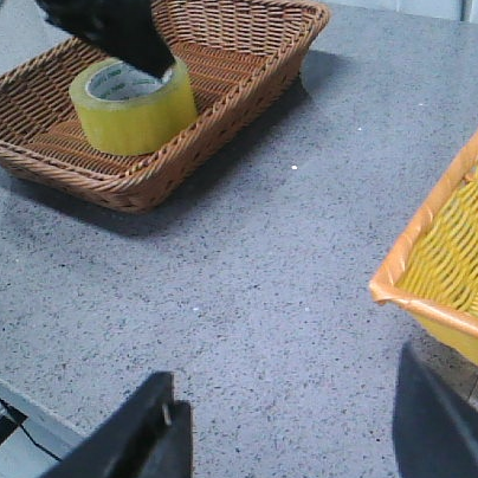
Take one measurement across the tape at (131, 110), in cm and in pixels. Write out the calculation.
True size: about 10.5 cm
Opposite edges: (78, 118), (190, 90)
Apparent size = sqrt((190 - 78)^2 + (118 - 90)^2) = 115 px
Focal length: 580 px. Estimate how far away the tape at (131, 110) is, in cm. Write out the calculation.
Distance = focal length * true size / apparent size = 580 * 10.5 / 115 = 53.0 cm
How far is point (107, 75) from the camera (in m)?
0.567
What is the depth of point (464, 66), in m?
0.632
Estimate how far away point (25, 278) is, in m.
0.461
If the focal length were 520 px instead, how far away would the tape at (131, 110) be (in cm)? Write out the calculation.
Distance = focal length * true size / apparent size = 520 * 10.5 / 115 = 47.5 cm
